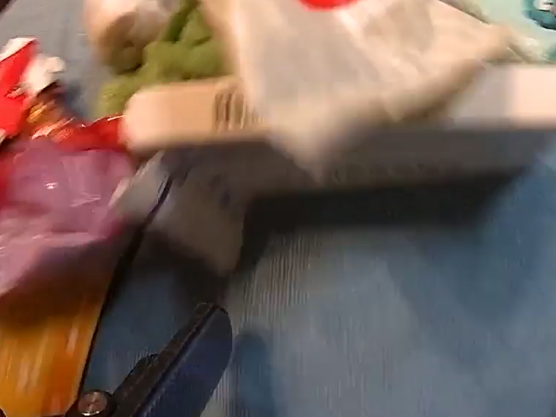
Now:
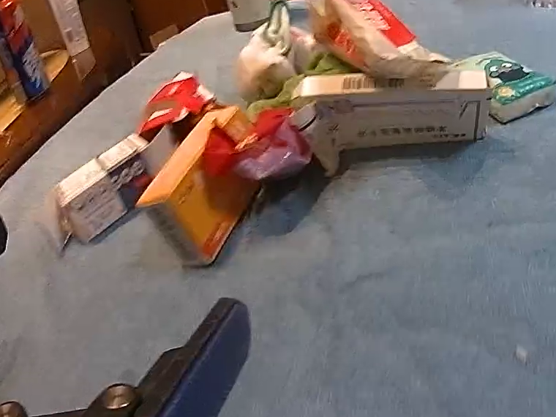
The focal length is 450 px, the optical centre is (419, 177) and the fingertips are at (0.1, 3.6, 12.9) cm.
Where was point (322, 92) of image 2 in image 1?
[173, 132]
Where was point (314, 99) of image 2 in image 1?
[159, 149]
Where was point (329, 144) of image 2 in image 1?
[213, 210]
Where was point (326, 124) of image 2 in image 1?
[198, 181]
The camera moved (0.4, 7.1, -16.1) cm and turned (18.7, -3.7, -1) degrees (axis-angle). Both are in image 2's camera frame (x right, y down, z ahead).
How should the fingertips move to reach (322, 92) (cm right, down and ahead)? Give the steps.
Same point in image 1: (173, 132)
Lens distortion: large, but it mostly cancels out here
Corrected for the turn = (173, 132) rotated by (-18.7, 3.7, 1) degrees = (205, 276)
Shift in y = 276 - 92 = 184 px
Pixels from centre = 276 - 177 = 99 px
Depth = (focal length × move down - pixels from centre × move ahead) / shift = (450 × 7.1 - 99 × (-16.1)) / 184 = (3195 - (-1593.9)) / 184 = 4788.9 / 184 = 26.0 cm
Right of the camera = (x - centre x) × depth / focal length = (322 - 419) × 26.0 / 450 = -5.6 cm
Down from the camera = (y - centre y) × depth / focal length = (92 - 177) × 26.0 / 450 = -4.9 cm
From the fingertips = (right, down, depth) - fingertips = (-5.6, -4.9, 26.0) - (0.1, 3.6, 12.9) = (-5.7, -8.5, 13.1) cm
Would the fingertips close on that exact spot? no
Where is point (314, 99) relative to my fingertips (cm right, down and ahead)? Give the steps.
Same point in image 1: (159, 149)
Lens distortion: large, but it mostly cancels out here
Corrected for the turn = (159, 149) rotated by (-18.7, 3.7, 1) degrees = (188, 293)
Shift in y = 293 - 99 = 194 px
Pixels from centre = 293 - 177 = 116 px
Depth = (focal length × move down - pixels from centre × move ahead) / shift = (450 × 7.1 - 116 × (-16.1)) / 194 = (3195 - (-1867.6)) / 194 = 5062.6 / 194 = 26.1 cm
Right of the camera ≈ -6.3 cm
Down from the camera ≈ -4.7 cm
From the fingertips = (right, down, depth) - fingertips = (-6.3, -4.7, 26.1) - (0.1, 3.6, 12.9) = (-6.4, -8.3, 13.2) cm
Would the fingertips close on that exact spot? no
